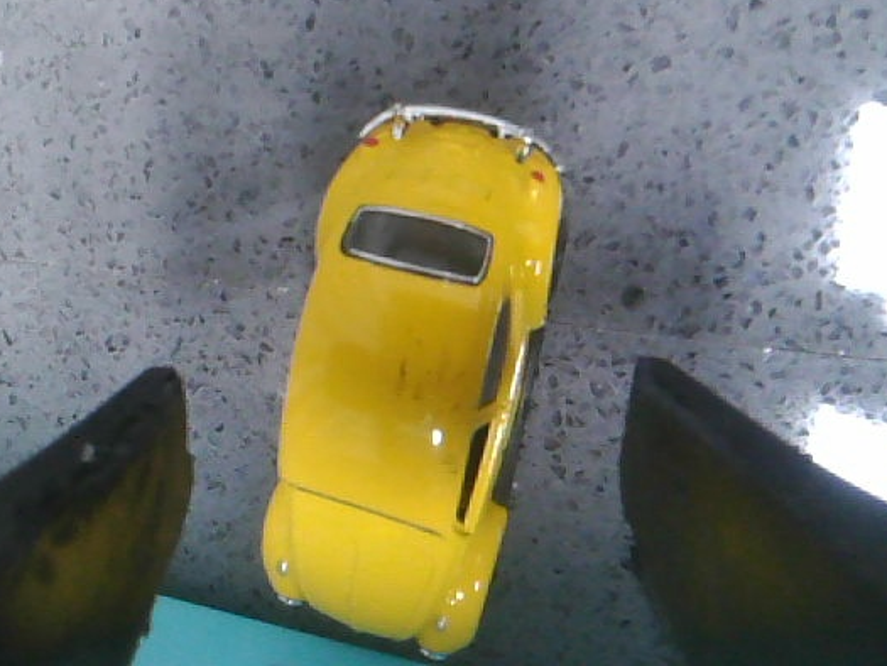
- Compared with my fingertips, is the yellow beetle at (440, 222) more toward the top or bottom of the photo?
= top
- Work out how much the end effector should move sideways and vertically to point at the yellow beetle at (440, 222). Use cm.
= right 0.8, up 2.2
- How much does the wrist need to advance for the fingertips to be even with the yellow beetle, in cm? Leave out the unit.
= 3.7
